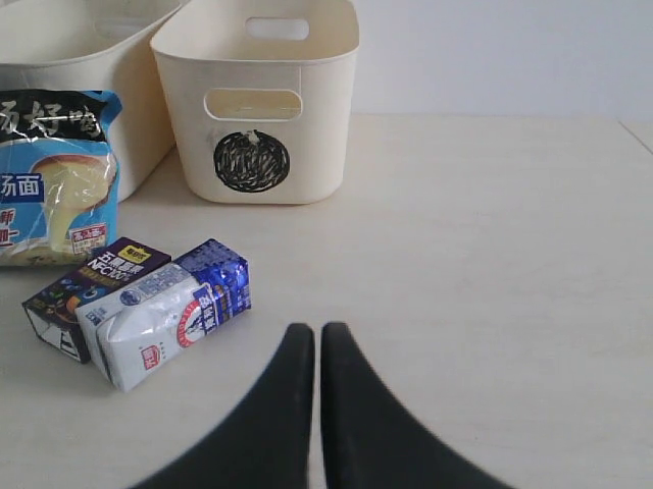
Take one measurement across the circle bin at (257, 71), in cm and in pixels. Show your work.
Actual size: about 15.5 cm
Opposite edges: (167, 101), (350, 101)
Size in the image = 350 - 167 = 183 px
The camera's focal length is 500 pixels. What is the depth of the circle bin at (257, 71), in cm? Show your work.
Depth = focal length * actual size / size in the image = 500 * 15.5 / 183 = 42.3 cm
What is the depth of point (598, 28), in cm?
58.6
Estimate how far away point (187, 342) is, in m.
0.332
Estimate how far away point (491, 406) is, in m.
0.309
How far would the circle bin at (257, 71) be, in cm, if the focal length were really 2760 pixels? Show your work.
Depth = focal length * actual size / size in the image = 2760 * 15.5 / 183 = 233.8 cm
